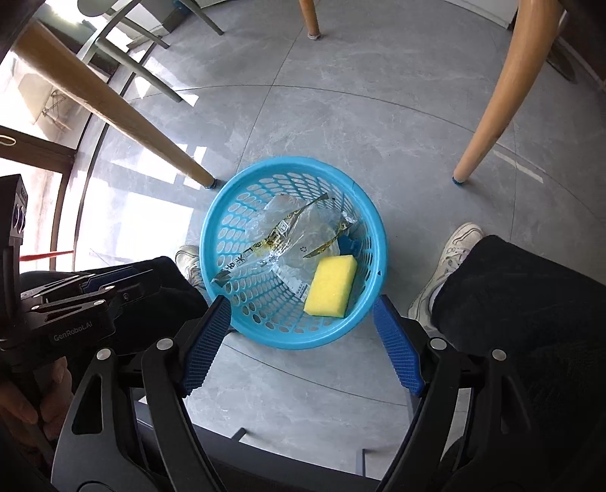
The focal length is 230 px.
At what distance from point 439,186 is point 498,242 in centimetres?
25.5

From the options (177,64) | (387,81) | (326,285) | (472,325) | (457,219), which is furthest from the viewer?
(177,64)

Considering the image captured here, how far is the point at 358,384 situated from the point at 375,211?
0.474 m

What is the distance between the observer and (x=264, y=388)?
56.0 cm

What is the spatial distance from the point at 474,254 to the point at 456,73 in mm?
619

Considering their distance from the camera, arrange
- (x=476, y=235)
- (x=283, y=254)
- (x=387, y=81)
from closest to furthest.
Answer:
1. (x=283, y=254)
2. (x=476, y=235)
3. (x=387, y=81)

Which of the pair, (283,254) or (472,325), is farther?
(283,254)

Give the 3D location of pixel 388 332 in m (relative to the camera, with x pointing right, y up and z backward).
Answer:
(0.040, -0.044, -0.098)

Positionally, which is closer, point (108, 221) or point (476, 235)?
point (476, 235)

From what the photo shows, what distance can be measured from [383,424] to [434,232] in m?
0.552

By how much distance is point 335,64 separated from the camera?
22.53 inches

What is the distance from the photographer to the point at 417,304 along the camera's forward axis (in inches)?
17.39

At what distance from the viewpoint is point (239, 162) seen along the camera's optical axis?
61.6 centimetres

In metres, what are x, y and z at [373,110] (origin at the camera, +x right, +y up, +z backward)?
(0.194, 0.345, -0.541)

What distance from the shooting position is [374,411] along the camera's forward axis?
490 millimetres

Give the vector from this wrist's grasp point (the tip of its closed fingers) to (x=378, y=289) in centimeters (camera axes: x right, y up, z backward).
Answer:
(9.6, -2.7, -14.9)

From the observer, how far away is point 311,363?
53.9 centimetres

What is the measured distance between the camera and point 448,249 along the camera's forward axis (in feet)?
1.465

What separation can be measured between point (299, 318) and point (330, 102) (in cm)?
55.4

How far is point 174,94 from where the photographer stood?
65.6cm

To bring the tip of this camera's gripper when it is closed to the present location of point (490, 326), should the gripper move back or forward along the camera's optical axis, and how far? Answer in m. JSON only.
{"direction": "forward", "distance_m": 0.045}

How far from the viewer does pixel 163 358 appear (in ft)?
0.207

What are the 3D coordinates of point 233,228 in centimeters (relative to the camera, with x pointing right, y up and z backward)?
(-11.8, 1.9, -39.1)

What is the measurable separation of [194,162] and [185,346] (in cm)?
51.7

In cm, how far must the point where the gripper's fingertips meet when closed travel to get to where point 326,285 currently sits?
19.8

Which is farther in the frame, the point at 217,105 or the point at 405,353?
the point at 217,105

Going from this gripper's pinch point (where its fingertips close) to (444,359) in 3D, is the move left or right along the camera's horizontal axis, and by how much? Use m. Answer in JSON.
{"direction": "right", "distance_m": 0.049}
